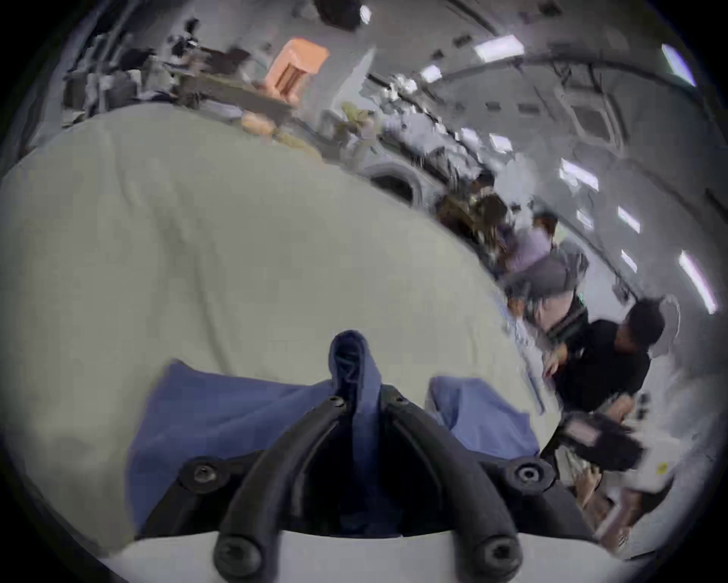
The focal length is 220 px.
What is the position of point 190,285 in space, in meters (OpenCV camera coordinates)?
(-0.170, -0.007, 0.168)

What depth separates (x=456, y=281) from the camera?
619 mm

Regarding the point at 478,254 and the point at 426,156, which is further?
the point at 478,254

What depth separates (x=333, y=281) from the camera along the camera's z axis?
0.301 metres

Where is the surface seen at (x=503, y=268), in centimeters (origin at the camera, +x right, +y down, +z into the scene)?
(102.9, -17.5, 137.9)

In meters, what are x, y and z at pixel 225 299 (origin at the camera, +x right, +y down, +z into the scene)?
(-0.137, 0.007, 0.185)

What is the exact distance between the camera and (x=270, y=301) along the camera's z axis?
0.712 feet

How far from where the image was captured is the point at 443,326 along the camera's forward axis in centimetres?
39.1

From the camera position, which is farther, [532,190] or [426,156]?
[532,190]

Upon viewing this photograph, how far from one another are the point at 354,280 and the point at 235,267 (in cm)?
17.4

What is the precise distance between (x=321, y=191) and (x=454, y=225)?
1644mm

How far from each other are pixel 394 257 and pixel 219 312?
14.82 inches

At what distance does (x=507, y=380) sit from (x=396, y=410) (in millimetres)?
479

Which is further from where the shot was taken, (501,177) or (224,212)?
(501,177)

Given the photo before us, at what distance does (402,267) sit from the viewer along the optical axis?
1.518ft

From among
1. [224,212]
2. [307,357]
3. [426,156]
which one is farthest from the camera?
[426,156]

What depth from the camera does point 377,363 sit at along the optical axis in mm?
244

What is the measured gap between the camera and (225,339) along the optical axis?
161 millimetres

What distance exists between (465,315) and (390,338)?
11.38 inches

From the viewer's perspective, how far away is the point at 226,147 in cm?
41.7

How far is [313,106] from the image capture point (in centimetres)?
402.8

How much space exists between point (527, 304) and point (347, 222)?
1403mm

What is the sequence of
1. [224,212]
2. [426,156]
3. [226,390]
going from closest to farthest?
[226,390], [224,212], [426,156]
